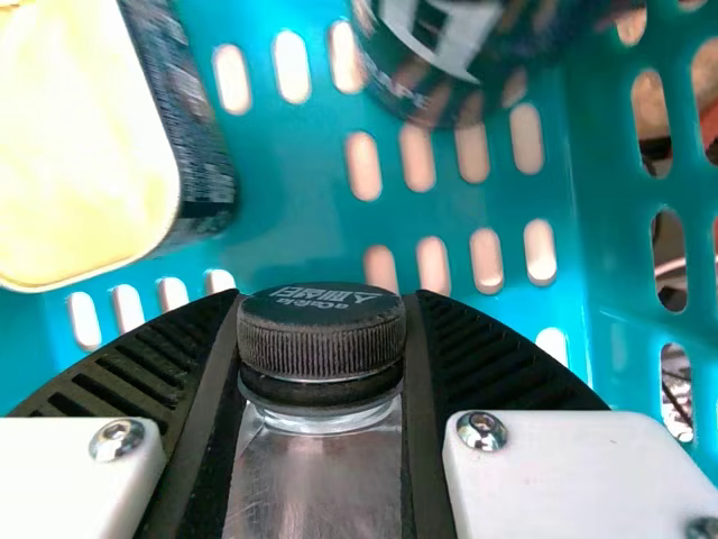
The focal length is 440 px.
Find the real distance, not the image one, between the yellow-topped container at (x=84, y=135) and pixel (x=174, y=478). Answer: I'd say 7.7 centimetres.
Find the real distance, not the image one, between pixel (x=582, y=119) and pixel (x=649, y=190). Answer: I'd say 3.3 centimetres.
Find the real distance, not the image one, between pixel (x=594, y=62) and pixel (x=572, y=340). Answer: I'd say 8.8 centimetres.
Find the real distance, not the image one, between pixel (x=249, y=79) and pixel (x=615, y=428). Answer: I'd say 13.8 centimetres.
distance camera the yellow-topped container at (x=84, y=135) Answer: 9.8 centimetres, roughly.
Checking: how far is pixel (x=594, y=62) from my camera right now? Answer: It's 12.4 centimetres away.
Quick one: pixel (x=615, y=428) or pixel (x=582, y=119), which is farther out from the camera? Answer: Pixel (x=582, y=119) sits farther back.
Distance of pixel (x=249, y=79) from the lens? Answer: It's roughly 14.3 centimetres from the lens.
